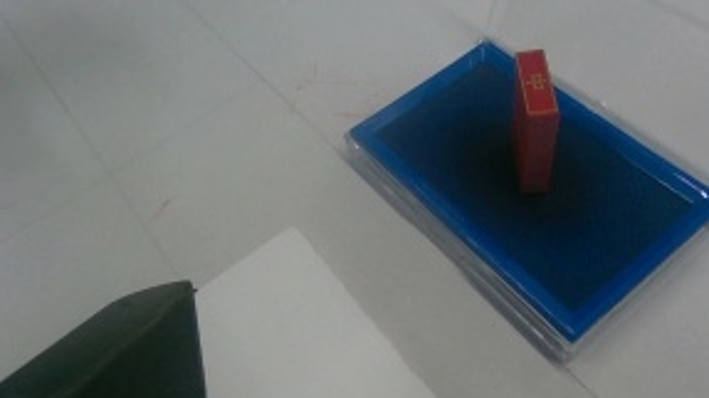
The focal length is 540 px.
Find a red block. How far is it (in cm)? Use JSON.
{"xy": [534, 110], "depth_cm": 17.7}
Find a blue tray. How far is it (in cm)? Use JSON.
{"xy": [569, 245], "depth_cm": 19.9}
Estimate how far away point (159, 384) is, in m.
0.078
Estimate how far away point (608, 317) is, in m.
0.190
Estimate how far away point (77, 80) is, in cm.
30.3
